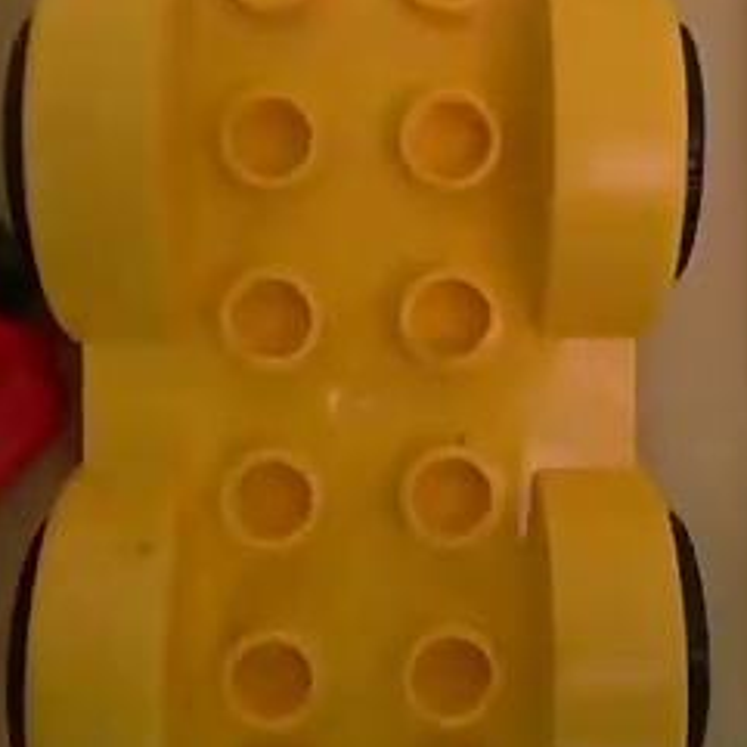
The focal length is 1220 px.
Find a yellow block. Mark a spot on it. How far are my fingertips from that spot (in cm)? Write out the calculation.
Where the fingertips would meet: at (472, 739), depth ~ 9.5 cm
Yellow block: at (354, 147), depth ~ 10.9 cm
Forward = object depth - fingertip depth = 10.9 - 9.5 = 1.4 cm
Right of the fingertips ~ -1.0 cm
Down from the fingertips ~ -4.8 cm
Straight-line distance = sqrt(forward**2 + right**2 + down**2) = sqrt(1.4**2 + (-1.0)**2 + (-4.8)**2) = 5.1 cm
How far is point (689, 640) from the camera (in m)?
0.107
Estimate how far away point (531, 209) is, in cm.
10.9
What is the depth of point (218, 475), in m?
0.109
